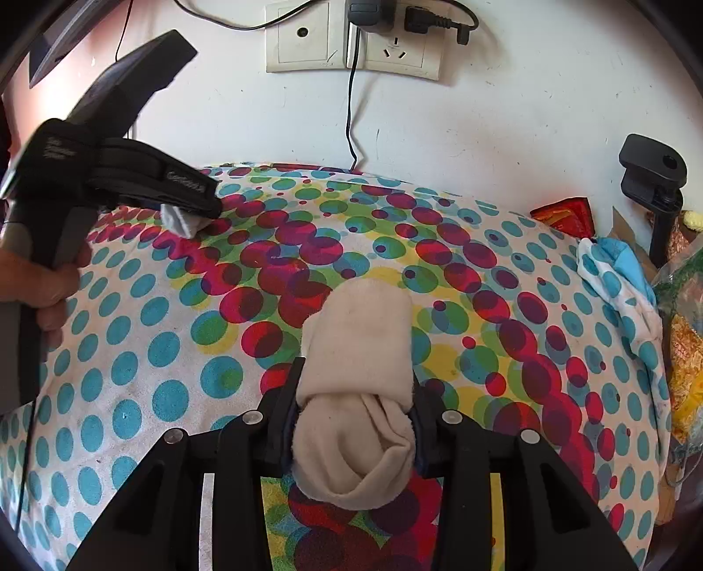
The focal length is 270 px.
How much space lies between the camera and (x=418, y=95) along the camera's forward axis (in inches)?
7.50

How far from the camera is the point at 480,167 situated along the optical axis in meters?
0.226

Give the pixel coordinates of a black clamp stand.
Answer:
[654, 193]

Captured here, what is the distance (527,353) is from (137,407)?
23.0cm

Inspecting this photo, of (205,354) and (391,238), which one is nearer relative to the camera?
(205,354)

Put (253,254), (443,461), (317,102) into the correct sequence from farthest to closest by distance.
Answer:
(317,102) > (253,254) > (443,461)

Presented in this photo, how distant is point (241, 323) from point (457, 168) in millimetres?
241

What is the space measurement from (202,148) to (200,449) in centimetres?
35.6

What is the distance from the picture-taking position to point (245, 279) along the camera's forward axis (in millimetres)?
168

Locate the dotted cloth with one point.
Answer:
(154, 330)

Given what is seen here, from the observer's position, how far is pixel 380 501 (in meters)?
0.066

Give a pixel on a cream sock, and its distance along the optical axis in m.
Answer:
[358, 374], 0.079 m

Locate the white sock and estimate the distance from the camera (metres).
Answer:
(182, 222), 0.170 metres

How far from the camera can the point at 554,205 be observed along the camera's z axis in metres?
0.219

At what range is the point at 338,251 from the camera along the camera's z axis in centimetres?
18.7

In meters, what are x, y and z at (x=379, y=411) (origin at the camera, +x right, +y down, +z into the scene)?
(0.009, 0.033, 0.075)

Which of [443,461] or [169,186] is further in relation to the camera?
[169,186]

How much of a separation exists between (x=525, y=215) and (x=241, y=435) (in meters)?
0.318

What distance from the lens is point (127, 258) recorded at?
18.0cm

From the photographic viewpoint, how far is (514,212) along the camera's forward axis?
24.8 centimetres

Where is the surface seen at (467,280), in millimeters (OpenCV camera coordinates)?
(81, -12, 174)
